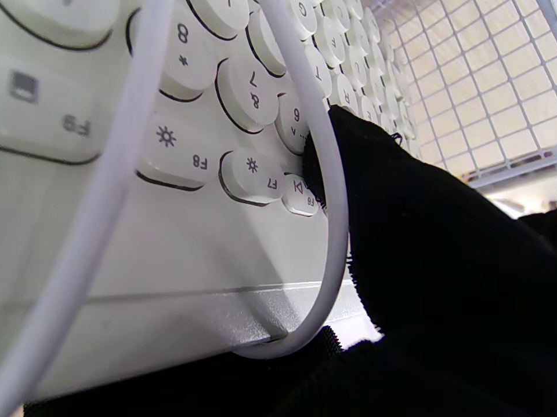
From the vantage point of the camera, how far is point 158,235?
6.0 centimetres

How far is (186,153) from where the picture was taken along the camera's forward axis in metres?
0.07

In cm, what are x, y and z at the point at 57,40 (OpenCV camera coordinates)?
(-3.7, -2.8, 4.9)

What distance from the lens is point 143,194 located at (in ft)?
0.19

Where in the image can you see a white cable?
[334,191]

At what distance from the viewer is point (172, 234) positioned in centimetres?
6.3

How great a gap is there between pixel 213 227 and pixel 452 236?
4.8 cm

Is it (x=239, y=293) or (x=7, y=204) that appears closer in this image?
(x=7, y=204)

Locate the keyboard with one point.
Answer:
(176, 145)

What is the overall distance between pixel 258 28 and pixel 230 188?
53 millimetres

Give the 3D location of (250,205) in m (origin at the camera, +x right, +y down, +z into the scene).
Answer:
(-0.007, -0.001, 0.082)

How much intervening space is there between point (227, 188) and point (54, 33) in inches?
1.73

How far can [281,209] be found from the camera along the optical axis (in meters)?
0.09

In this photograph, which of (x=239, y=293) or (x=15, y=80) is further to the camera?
(x=239, y=293)

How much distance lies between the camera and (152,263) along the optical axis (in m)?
0.06

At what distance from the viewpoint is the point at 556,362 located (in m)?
0.05

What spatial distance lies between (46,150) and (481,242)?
2.93 inches

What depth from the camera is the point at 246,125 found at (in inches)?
3.36
